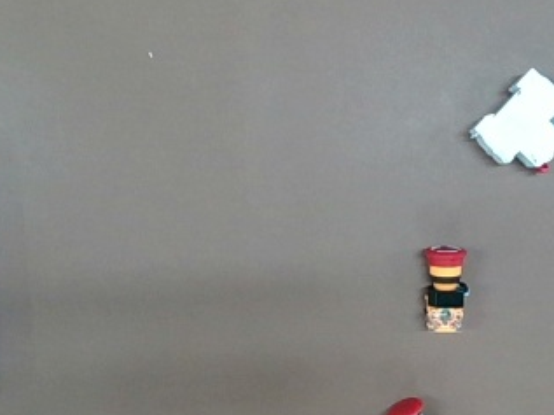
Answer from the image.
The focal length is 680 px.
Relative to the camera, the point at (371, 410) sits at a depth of 641 mm.
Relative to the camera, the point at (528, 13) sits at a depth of 608 mm.
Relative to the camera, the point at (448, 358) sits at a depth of 629 mm.
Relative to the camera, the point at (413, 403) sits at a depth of 625 mm.
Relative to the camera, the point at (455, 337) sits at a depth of 627 mm.
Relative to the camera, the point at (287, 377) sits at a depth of 651 mm.
